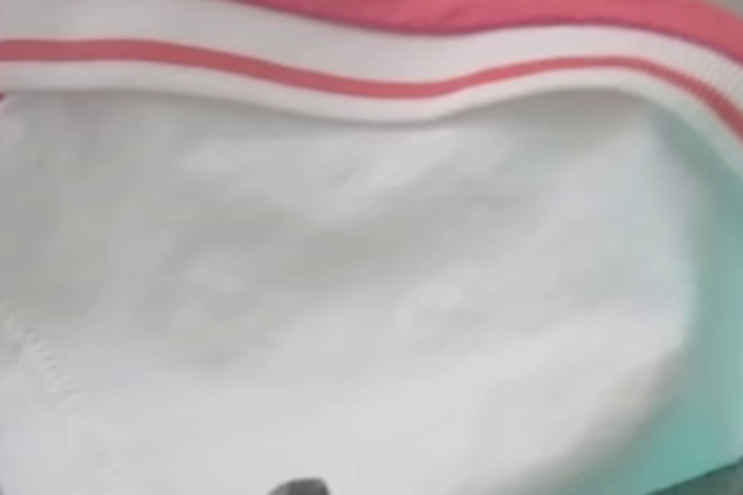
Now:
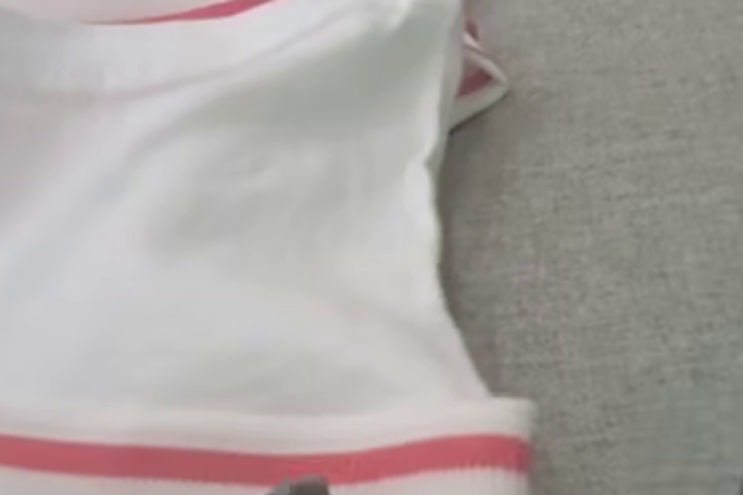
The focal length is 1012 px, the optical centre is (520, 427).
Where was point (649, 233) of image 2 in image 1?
hidden
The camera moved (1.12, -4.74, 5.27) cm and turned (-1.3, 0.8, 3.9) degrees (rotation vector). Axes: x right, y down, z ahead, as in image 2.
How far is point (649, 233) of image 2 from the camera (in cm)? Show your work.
Match in image 1: hidden, so can't triangulate
Depth ≈ 15.3 cm
